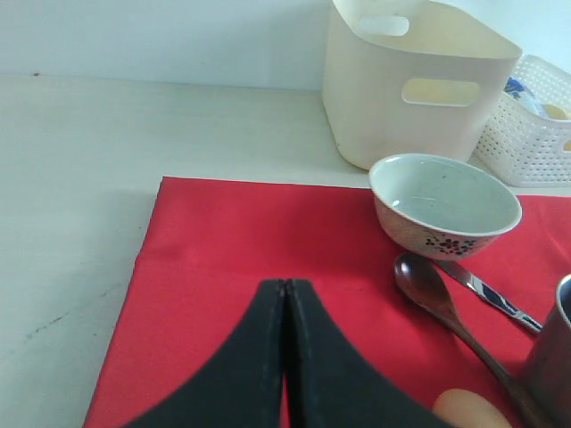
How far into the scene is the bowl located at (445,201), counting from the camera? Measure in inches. 16.4in
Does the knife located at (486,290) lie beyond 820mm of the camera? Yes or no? no
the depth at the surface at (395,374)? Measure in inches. 11.2in
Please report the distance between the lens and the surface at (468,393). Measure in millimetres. 261mm
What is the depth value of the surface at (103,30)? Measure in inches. 24.2in
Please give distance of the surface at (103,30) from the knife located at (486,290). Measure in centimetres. 57.3cm
